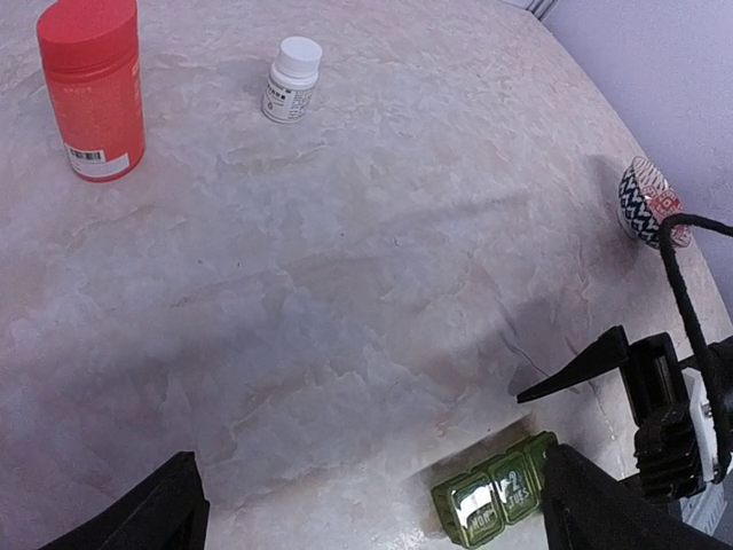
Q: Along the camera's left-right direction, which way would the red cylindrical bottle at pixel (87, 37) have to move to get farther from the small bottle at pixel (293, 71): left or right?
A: left
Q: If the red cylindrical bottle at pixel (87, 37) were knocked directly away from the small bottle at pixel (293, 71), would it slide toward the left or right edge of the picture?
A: left
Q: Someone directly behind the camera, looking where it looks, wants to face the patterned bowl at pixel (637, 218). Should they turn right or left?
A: right
